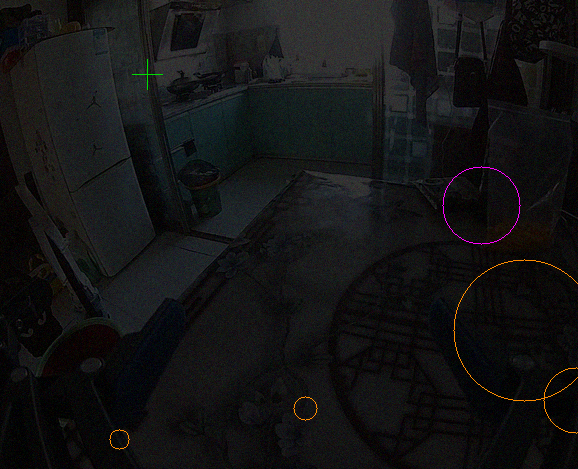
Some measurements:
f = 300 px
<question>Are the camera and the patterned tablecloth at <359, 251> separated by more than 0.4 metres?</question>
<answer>Yes.</answer>
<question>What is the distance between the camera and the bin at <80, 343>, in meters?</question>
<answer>0.505</answer>
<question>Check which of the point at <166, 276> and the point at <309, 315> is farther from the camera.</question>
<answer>point at <166, 276></answer>
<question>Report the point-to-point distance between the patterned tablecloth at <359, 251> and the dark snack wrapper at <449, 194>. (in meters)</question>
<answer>0.252</answer>
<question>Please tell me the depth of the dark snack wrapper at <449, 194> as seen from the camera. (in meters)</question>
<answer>0.570</answer>
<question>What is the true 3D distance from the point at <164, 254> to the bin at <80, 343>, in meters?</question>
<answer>1.379</answer>
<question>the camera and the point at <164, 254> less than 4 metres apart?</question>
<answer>Yes.</answer>
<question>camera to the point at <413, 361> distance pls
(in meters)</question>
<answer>0.321</answer>
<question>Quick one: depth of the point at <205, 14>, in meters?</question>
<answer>2.183</answer>
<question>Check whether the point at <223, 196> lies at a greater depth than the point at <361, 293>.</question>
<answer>Yes.</answer>
